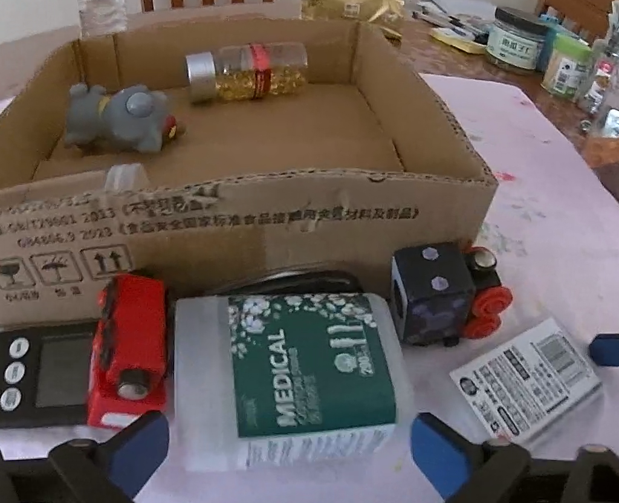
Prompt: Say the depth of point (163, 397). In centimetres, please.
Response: 14.9 centimetres.

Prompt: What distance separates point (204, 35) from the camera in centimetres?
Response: 33.1 centimetres.

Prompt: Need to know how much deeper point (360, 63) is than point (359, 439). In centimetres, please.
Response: 21.5 centimetres.

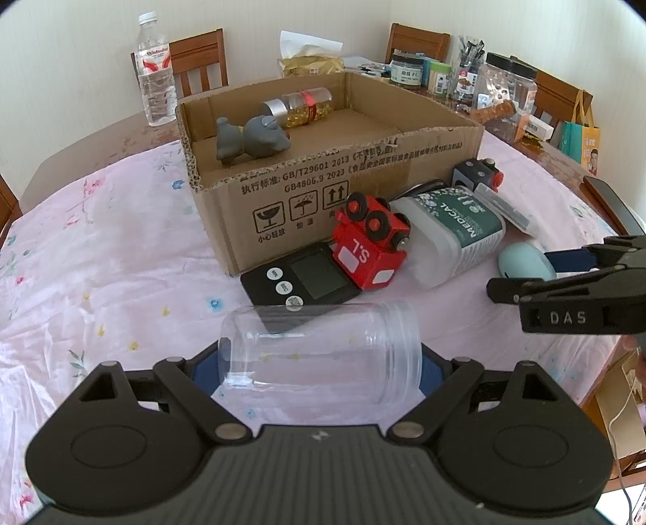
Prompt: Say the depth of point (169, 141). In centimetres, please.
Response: 38.0 centimetres.

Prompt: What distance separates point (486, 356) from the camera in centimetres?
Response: 16.4 centimetres.

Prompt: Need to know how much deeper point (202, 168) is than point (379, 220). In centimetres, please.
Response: 10.3 centimetres.

